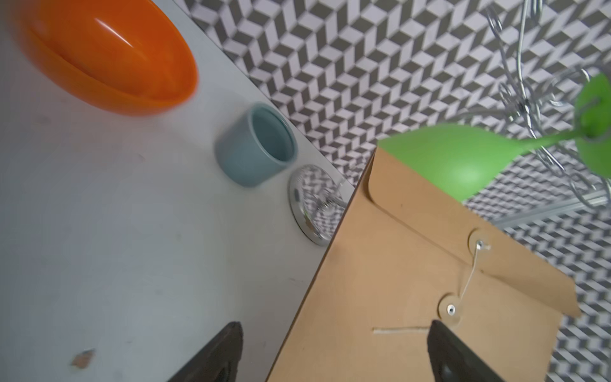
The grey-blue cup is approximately 4.5 inches in width.
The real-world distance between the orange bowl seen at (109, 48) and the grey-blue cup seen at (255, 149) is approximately 6.9 inches.
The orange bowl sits 8.9 inches from the camera.
